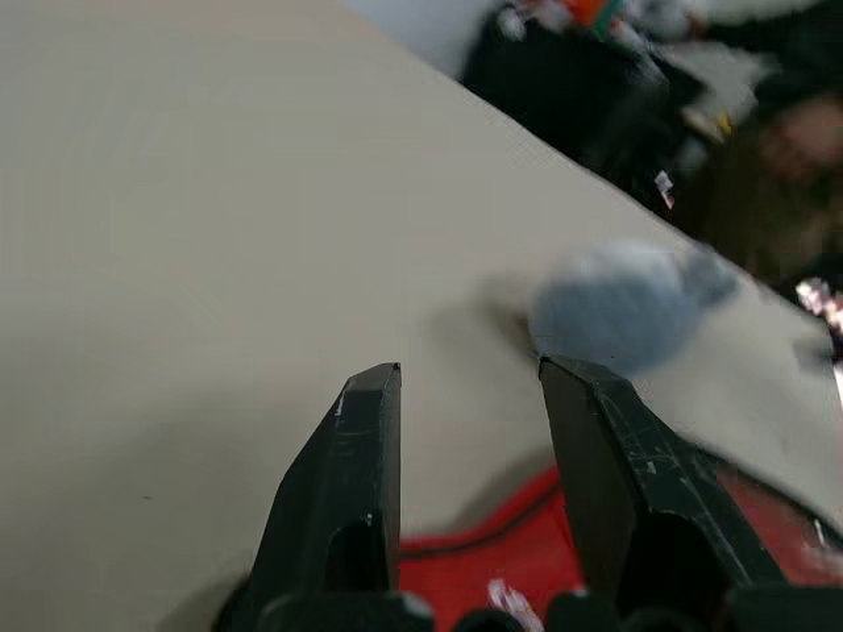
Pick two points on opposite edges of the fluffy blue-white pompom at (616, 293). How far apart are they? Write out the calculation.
True span: about 6.4 cm
Edges: (581, 258), (675, 352)
Apparent span = sqrt((675 - 581)^2 + (352 - 258)^2) = 133 px
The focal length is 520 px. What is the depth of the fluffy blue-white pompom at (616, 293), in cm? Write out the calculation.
Distance = focal length * true span / apparent span = 520 * 6.4 / 133 = 25.0 cm
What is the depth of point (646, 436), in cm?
7.1
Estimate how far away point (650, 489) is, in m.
0.063
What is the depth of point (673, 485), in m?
0.064
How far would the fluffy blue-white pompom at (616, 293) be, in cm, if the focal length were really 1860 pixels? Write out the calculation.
Distance = focal length * true span / apparent span = 1860 * 6.4 / 133 = 89.5 cm
